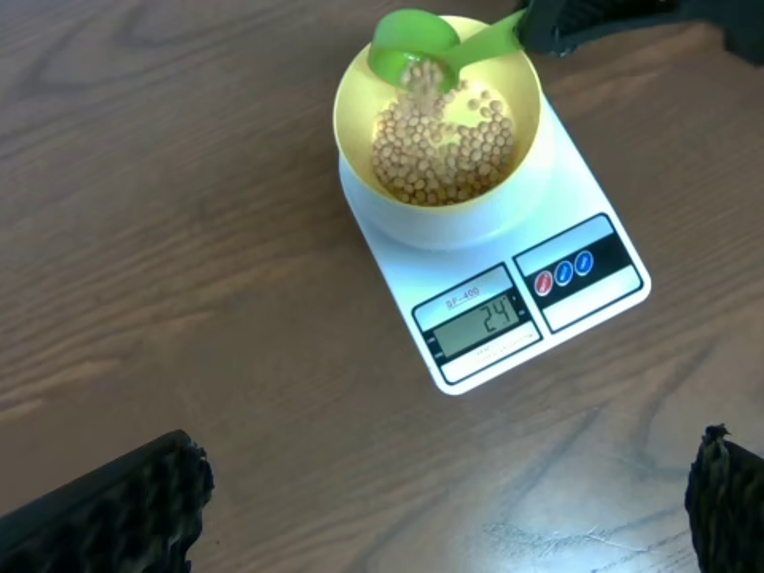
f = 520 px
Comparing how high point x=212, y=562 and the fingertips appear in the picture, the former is lower.
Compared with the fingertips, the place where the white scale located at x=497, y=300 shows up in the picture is higher.
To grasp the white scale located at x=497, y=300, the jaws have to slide right.
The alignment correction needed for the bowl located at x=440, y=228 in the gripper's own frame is 0.7 cm to the left and 2.7 cm down.
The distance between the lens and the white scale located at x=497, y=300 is 32.9 cm.
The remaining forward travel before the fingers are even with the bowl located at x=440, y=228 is 20.6 cm.
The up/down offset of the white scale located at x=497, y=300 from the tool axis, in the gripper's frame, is 8.0 cm down.
